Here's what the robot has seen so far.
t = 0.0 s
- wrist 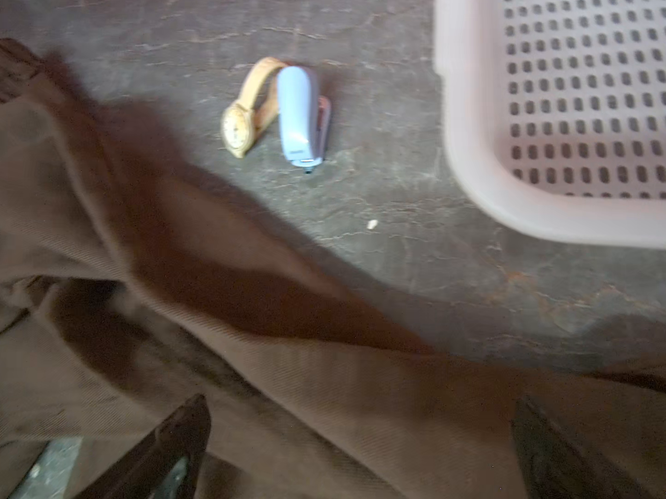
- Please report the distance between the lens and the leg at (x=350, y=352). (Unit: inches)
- approximately 6.1 inches
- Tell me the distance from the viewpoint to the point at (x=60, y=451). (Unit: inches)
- approximately 9.5 inches
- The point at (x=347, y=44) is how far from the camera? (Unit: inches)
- approximately 10.2 inches
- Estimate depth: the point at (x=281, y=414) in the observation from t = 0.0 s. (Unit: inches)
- approximately 7.0 inches
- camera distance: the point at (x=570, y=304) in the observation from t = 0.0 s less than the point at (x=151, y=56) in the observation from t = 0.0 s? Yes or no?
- yes
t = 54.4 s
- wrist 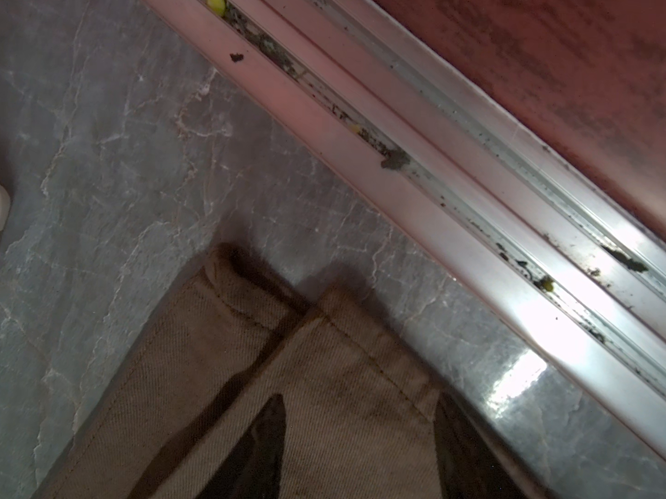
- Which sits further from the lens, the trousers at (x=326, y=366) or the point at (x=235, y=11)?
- the point at (x=235, y=11)
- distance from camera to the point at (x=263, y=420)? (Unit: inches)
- approximately 3.4 inches
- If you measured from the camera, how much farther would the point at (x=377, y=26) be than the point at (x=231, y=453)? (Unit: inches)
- approximately 3.6 inches
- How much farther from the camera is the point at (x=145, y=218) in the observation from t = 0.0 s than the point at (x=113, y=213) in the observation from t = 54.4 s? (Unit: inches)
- 1.9 inches
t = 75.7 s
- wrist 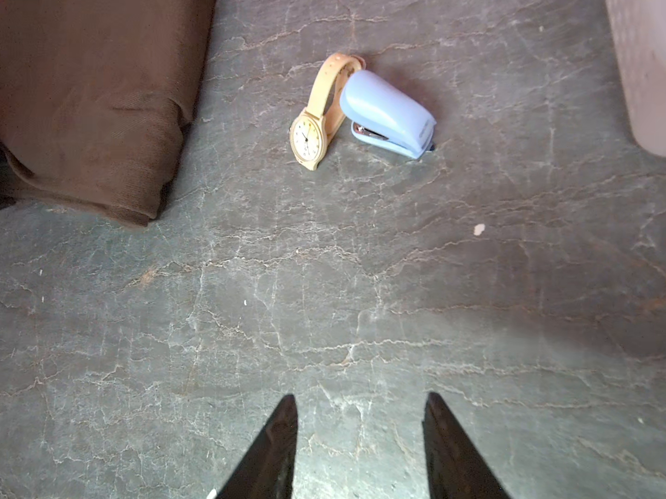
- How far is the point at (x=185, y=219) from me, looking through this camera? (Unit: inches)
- approximately 11.0 inches
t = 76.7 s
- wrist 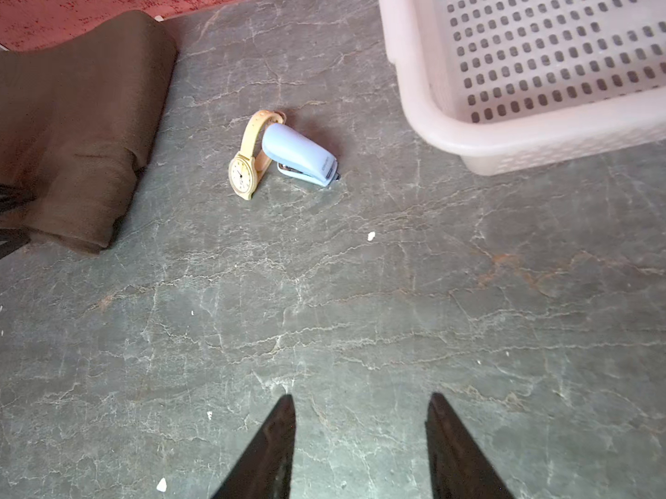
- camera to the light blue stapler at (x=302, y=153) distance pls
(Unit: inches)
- approximately 9.6 inches
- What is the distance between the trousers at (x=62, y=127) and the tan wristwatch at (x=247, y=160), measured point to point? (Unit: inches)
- approximately 9.6 inches
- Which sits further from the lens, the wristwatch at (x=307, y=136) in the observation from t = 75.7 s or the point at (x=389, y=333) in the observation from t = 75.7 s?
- the wristwatch at (x=307, y=136) in the observation from t = 75.7 s
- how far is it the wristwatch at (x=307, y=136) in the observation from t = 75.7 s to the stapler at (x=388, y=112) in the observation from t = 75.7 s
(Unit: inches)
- approximately 2.6 inches
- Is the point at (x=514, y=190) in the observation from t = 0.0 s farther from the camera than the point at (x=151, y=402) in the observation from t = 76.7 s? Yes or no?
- no
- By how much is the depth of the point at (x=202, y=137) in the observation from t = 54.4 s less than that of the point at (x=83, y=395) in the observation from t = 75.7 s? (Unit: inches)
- 5.8 inches
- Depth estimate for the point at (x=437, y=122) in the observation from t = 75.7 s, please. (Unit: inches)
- approximately 8.0 inches
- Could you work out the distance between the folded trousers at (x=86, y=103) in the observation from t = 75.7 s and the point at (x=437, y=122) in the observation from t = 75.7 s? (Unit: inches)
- approximately 12.6 inches
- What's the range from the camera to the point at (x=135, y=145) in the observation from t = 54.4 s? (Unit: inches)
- approximately 5.9 inches
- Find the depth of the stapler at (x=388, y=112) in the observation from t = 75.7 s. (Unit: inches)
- approximately 7.0 inches
